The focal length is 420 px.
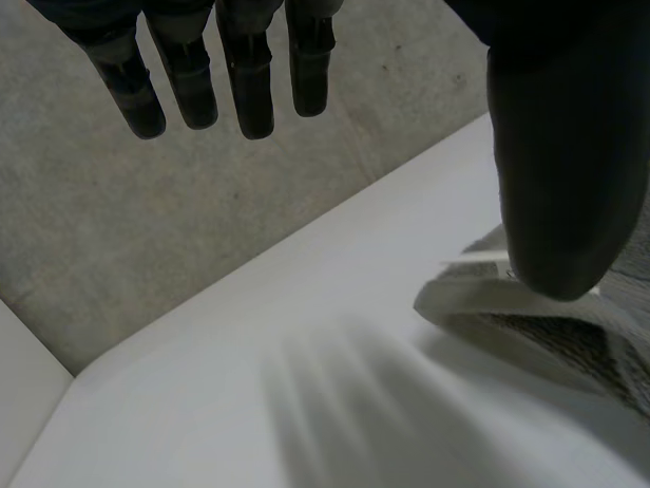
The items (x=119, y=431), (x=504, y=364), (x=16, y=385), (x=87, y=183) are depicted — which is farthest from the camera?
(x=87, y=183)

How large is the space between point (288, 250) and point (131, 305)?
0.874 feet

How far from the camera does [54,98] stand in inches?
21.94

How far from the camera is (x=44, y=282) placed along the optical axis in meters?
0.603

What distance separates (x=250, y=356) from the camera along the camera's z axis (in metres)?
0.364

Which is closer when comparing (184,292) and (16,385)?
(16,385)

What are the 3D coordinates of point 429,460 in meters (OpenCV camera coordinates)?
(0.049, 0.100, 0.191)

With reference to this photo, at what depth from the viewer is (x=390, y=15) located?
651 millimetres

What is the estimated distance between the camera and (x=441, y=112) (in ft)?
2.319

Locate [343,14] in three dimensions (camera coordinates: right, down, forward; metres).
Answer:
(0.028, -0.353, 0.632)

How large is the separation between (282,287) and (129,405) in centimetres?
19.7

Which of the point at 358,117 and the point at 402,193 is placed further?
the point at 358,117

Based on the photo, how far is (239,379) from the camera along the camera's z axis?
1.116 feet

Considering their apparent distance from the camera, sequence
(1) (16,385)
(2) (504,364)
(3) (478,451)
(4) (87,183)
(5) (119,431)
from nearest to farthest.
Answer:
(3) (478,451) → (2) (504,364) → (5) (119,431) → (1) (16,385) → (4) (87,183)

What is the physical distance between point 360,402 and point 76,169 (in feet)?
1.781

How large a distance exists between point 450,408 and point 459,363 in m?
0.030

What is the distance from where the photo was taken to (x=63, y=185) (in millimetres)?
583

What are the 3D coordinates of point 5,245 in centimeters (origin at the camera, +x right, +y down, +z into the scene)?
(-45.3, 0.2, 58.0)

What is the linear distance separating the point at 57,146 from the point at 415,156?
1.794 feet

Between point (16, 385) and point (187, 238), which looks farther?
point (187, 238)

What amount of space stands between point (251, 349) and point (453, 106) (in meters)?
0.551

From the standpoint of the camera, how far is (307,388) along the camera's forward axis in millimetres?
282

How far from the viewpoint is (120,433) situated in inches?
14.62
